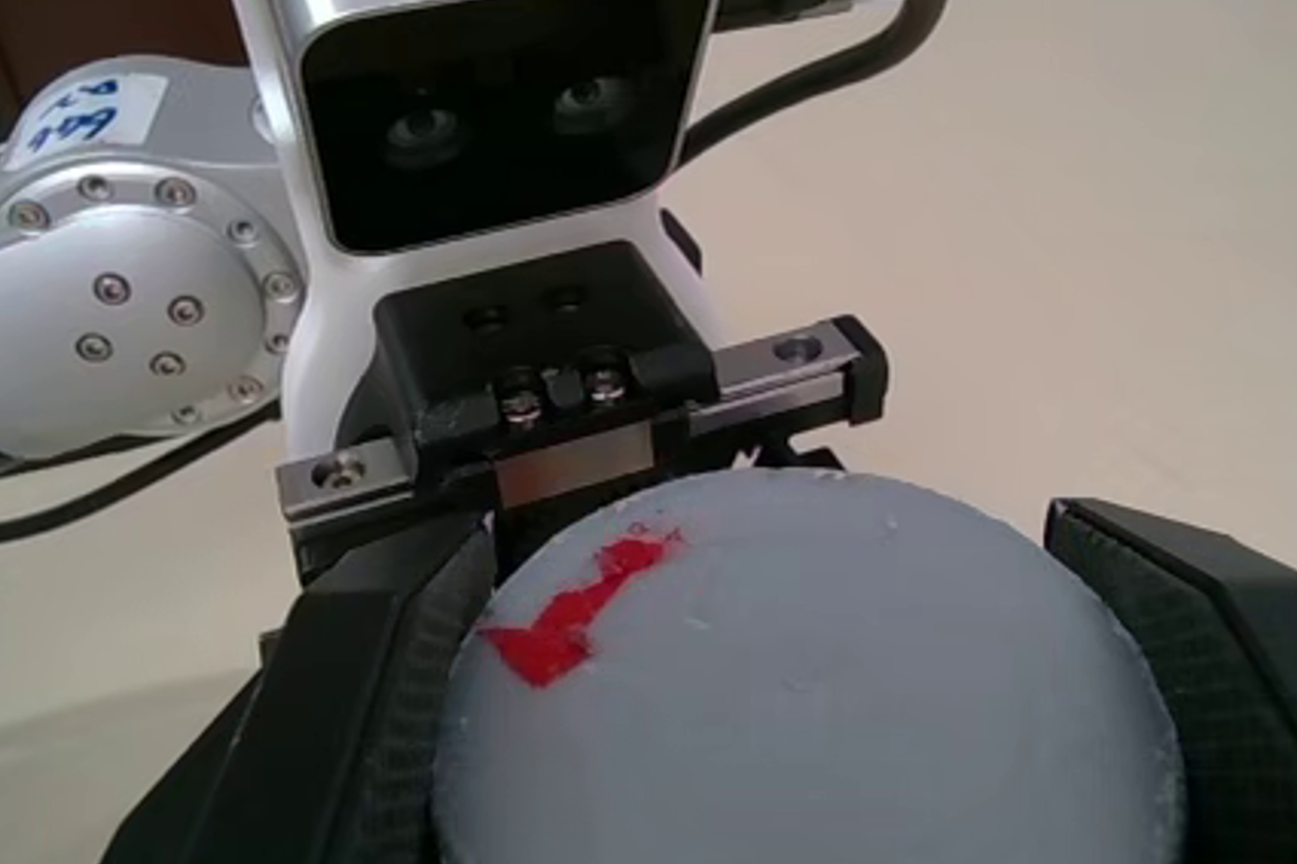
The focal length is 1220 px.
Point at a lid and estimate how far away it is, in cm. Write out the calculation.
Pixel: (798, 767)
Edge pixels: (437, 825), (1182, 825)
Apparent span = 1182 - 437 = 745 px
Actual span ≈ 4.4 cm
Depth = focal length × actual span / apparent span = 1220 × 4.4 / 745 = 7.2 cm
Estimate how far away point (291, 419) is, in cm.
16.3
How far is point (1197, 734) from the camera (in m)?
0.075
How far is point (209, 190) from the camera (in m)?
0.198
